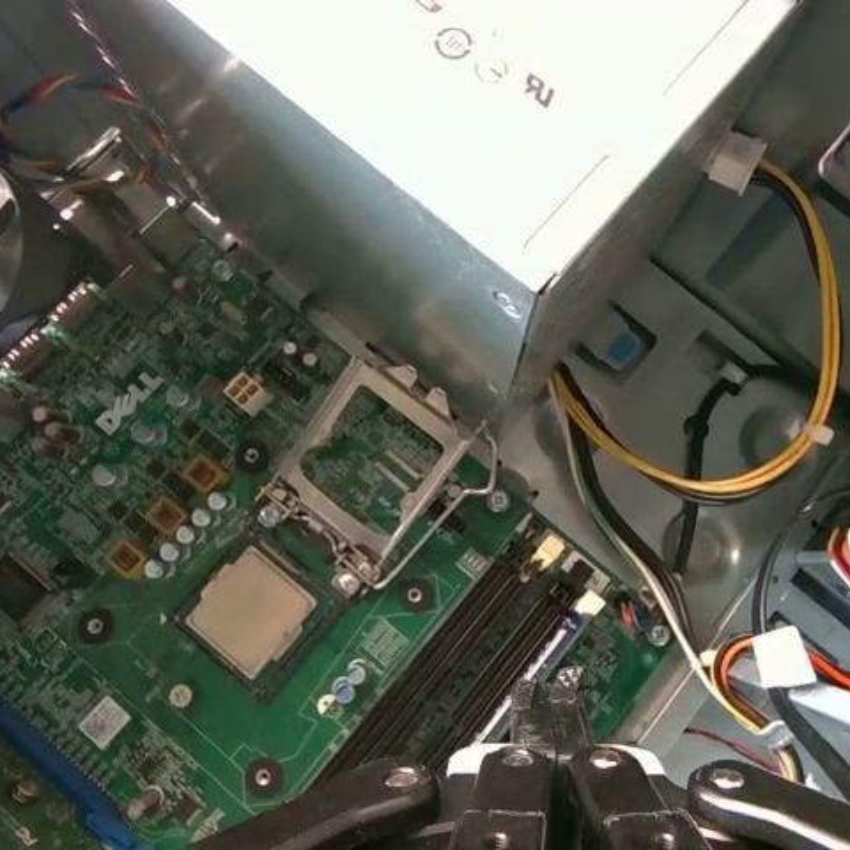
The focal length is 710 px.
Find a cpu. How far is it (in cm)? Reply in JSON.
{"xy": [254, 608], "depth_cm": 23.0}
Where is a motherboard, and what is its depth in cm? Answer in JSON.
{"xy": [101, 587], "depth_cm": 23.4}
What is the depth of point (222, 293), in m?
0.257
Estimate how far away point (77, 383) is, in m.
0.247
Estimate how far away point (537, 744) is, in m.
0.118
